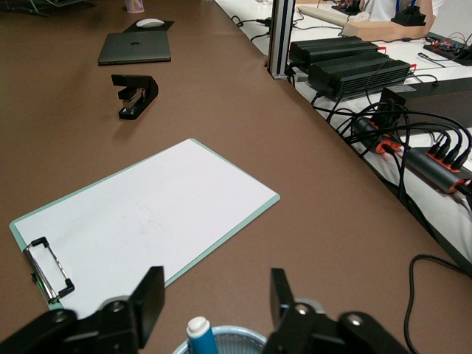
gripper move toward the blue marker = Left 1.2 centimeters, down 3.3 centimeters, forward 0.4 centimeters.
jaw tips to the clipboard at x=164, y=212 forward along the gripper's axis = 23.8 centimeters.
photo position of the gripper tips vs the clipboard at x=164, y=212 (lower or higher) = Lower.
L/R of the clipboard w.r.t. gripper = Left.
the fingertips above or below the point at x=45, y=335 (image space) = Above.
